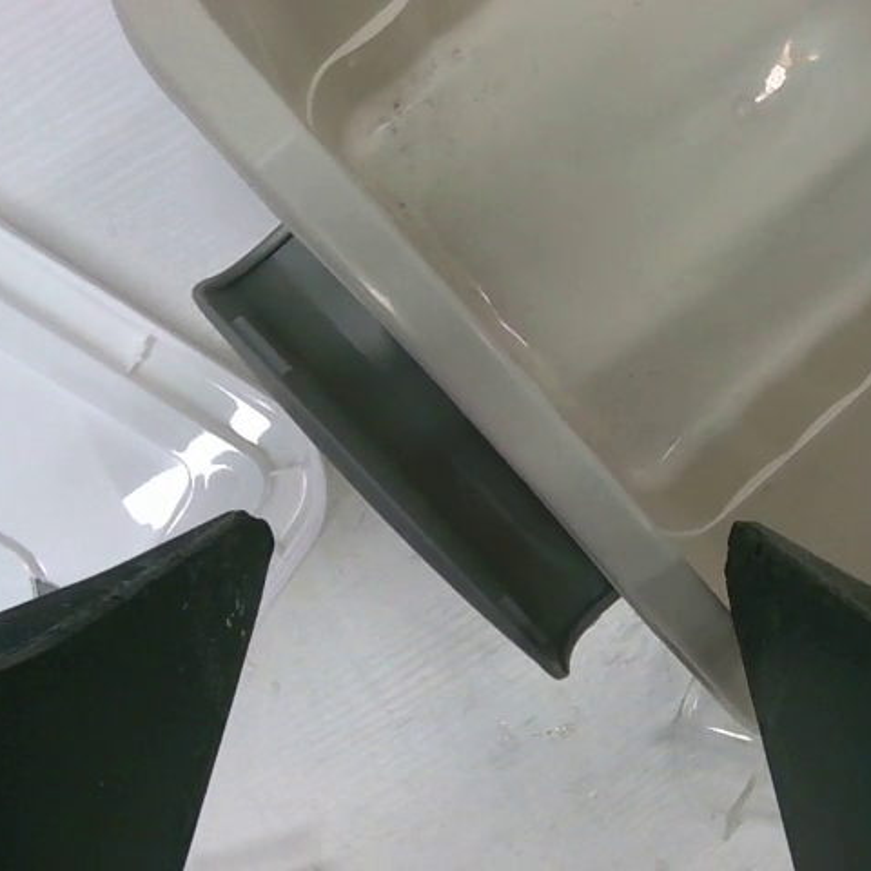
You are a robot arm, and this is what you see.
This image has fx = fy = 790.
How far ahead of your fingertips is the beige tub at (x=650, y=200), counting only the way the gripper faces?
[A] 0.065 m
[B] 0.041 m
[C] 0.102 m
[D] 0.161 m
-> D
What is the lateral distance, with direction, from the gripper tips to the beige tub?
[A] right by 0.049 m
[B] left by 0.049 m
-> A
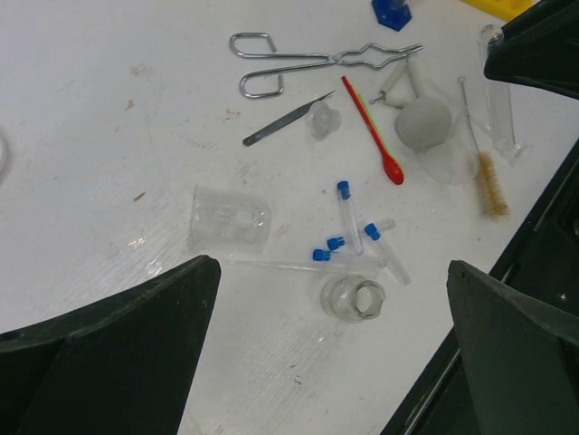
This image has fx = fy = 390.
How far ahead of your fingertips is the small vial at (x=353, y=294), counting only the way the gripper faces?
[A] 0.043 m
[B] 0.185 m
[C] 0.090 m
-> C
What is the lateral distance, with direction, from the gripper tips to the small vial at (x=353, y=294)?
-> right by 0.012 m
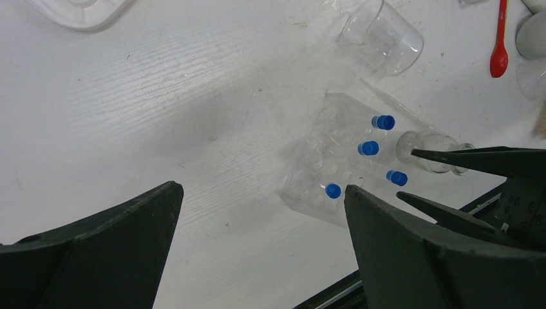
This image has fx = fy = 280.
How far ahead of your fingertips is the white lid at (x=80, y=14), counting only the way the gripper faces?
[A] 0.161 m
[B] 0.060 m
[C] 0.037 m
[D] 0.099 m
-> A
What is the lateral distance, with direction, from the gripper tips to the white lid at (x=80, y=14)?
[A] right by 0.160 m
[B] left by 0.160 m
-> B
